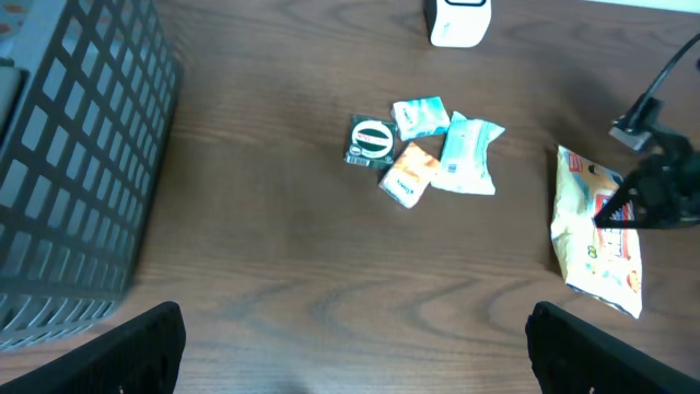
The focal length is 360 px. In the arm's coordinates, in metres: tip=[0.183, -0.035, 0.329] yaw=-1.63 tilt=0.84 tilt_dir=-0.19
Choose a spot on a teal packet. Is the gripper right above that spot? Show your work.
Teal packet: pixel (370, 151)
Where the gripper would land: (307, 332)
Offset right in the picture ≈ 0.069 m
Offset up in the picture ≈ 0.226 m
Picture right, in the arm's axes = (cos(yaw), sin(yaw)) = (cos(-1.63), sin(-1.63)) = (-0.059, -0.998)
Picture up, in the arm's axes = (-sin(yaw), cos(yaw)) = (0.998, -0.059)
Move = offset right × picture right + offset up × picture up = 0.069 × (-0.059, -0.998) + 0.226 × (0.998, -0.059) = (0.221, -0.082) m
Target = tip + move = (0.183, -0.035) + (0.221, -0.082) = (0.404, -0.117) m
Length of the move = √(0.221² + (-0.082)²) = 0.236 m
Lined up (within 0.02 m)? 0.236 ≥ 0.02, so no
